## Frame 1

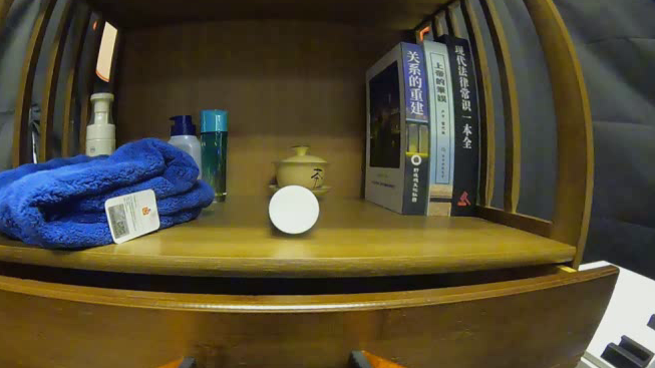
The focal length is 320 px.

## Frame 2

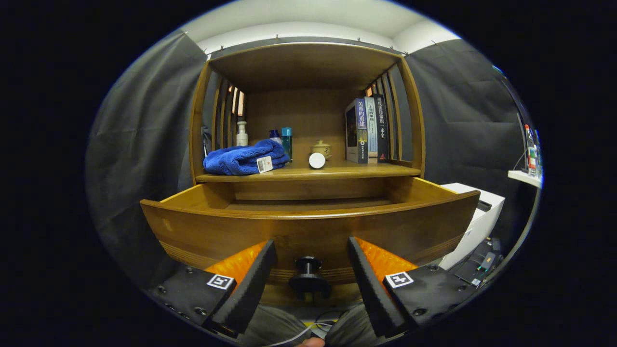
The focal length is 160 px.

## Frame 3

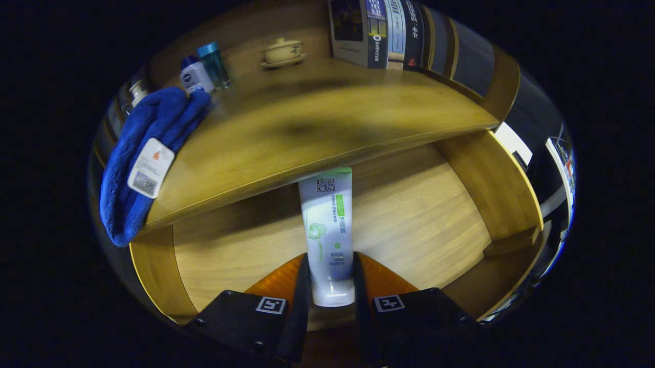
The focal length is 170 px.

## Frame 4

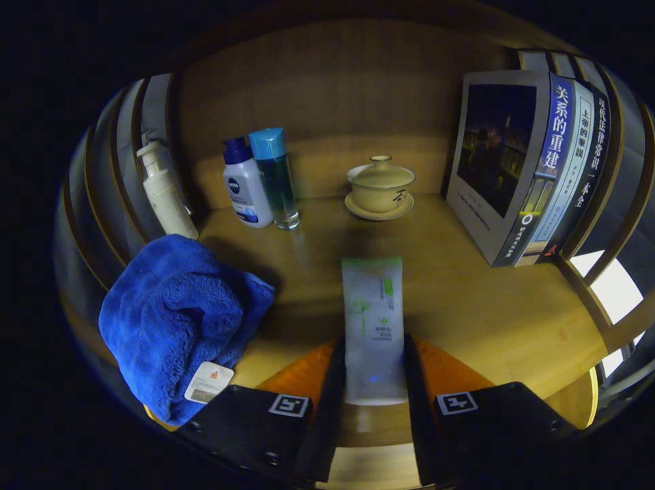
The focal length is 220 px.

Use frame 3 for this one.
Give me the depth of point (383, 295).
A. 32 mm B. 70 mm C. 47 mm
B. 70 mm
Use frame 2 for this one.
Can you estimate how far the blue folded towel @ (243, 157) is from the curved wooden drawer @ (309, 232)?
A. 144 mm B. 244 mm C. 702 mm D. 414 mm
B. 244 mm
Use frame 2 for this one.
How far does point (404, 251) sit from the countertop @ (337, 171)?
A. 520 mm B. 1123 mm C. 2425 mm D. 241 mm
D. 241 mm
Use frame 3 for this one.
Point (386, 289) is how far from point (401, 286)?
11 mm.
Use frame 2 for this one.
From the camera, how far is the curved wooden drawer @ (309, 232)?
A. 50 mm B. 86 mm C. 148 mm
C. 148 mm
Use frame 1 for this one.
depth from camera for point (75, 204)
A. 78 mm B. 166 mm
B. 166 mm
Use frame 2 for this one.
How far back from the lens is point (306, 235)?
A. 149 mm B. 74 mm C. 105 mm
A. 149 mm
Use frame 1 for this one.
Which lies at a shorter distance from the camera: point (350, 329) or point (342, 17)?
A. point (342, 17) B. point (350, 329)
B. point (350, 329)
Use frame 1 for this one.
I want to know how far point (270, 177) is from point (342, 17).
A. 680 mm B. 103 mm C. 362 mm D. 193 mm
C. 362 mm
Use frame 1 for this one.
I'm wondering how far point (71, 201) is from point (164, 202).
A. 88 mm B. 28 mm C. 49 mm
A. 88 mm
